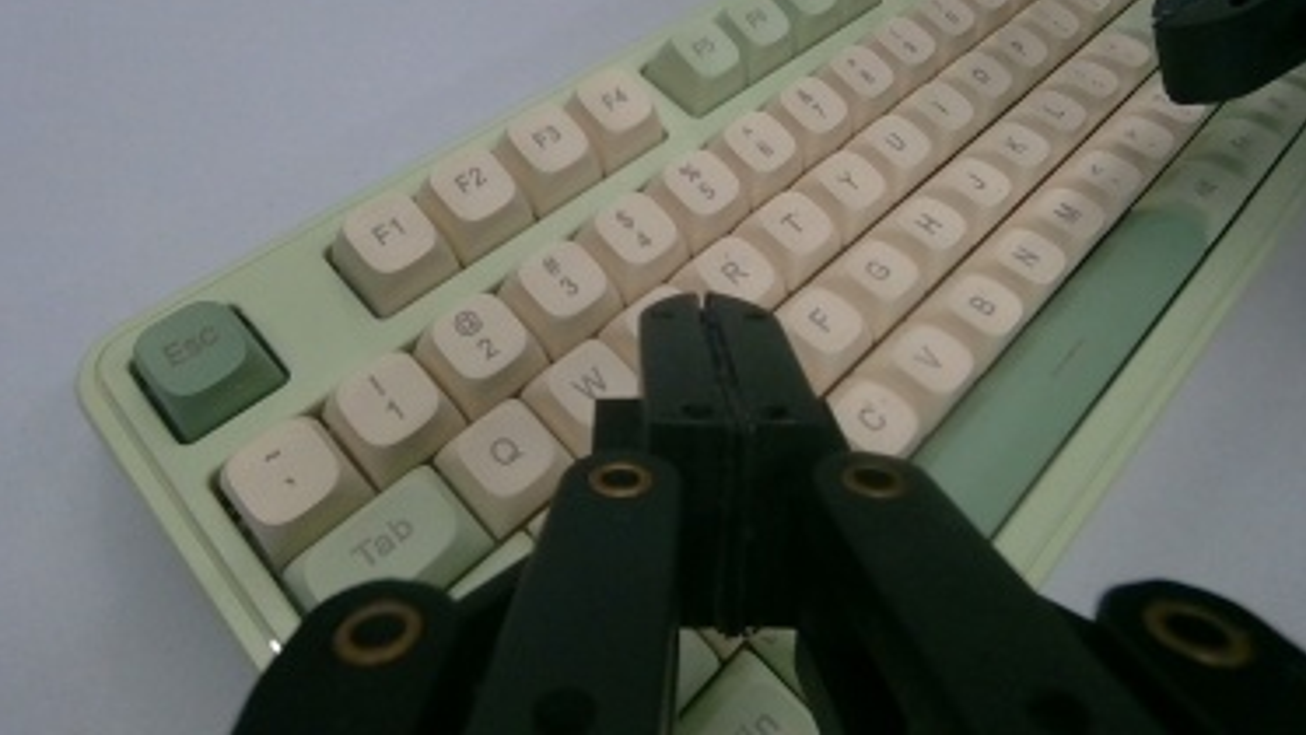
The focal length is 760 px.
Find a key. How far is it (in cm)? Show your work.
Position in the image: (292, 484)
Edges: (255, 442), (324, 530)
Size in the image = sqrt((324 - 255)**2 + (530 - 442)**2) = 112 px
True size ~ 1.8 cm
Distance = focal length * true size / size in the image = 760 * 1.8 / 112 = 12.2 cm
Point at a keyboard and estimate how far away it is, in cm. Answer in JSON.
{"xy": [891, 152], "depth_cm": 17.2}
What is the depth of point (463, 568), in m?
0.120
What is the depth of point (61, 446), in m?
0.152
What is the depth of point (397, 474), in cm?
12.5
